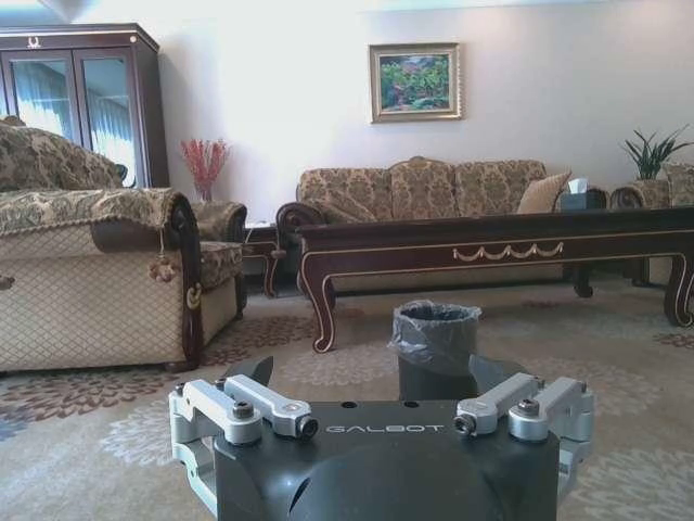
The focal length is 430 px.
quick check: the spot at (362, 257) or the spot at (135, 182) closer to cam? Answer: spot at (362, 257)
From the camera, how far is the spot at (435, 70), in m? No need to be exact. Number only. Answer: 3.6
What's the length of the vector from the spot at (362, 257) to the spot at (135, 182), in m? No need to be exact. Number only. Answer: 2.4
Could you estimate how far the spot at (108, 327) is from the camera, in m? No need to be exact. Number only. Answer: 1.5
Let me know the depth of the spot at (86, 161). Answer in m. No need to be exact. Number only. Answer: 2.0
How far back from the lens is the spot at (621, 55), in m? No need to be exact. Number only. Answer: 3.7
Taking 2.3 m as the threshold, is the spot at (625, 419) beyond it from the camera? Return a boolean. Answer: False
